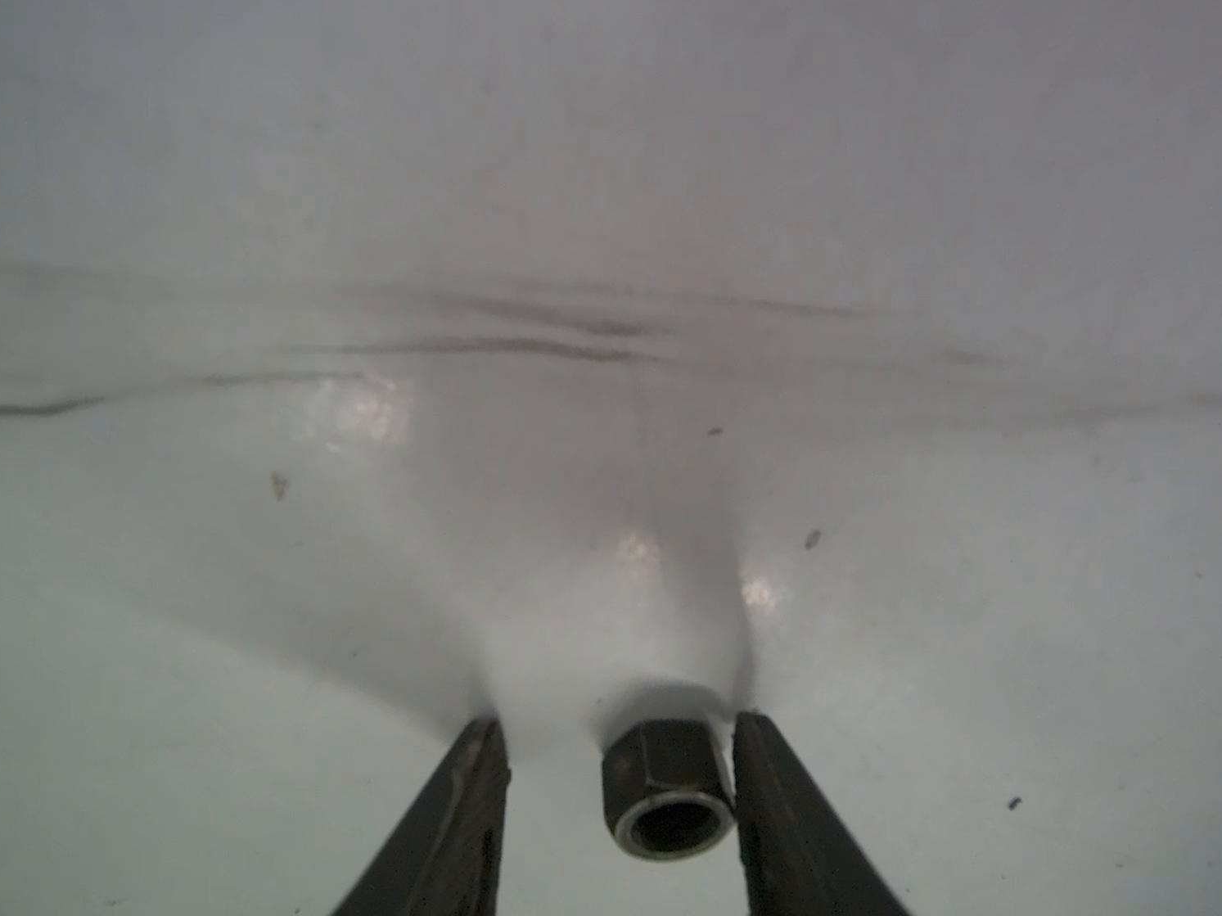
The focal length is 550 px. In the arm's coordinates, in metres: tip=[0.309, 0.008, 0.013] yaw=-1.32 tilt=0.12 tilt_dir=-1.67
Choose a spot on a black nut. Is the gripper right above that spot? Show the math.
Black nut: pixel (667, 785)
Where the gripper would land: (598, 738)
Offset right in the picture ≈ 0.010 m
Offset up in the picture ≈ 0.000 m
Picture right, in the arm's axes = (cos(yaw), sin(yaw)) = (cos(-1.32), sin(-1.32)) = (0.248, -0.969)
Picture up, in the arm's axes = (-sin(yaw), cos(yaw)) = (0.969, 0.248)
Move = offset right × picture right + offset up × picture up = 0.010 × (0.248, -0.969) + 0.000 × (0.969, 0.248) = (0.002, -0.010) m
Goal = tip + move = (0.309, 0.008) + (0.002, -0.010) = (0.311, -0.002) m
Length of the move = √(0.002² + (-0.010)²) = 0.010 m
Lined up (within 0.02 m)? 0.010 < 0.02, so yes
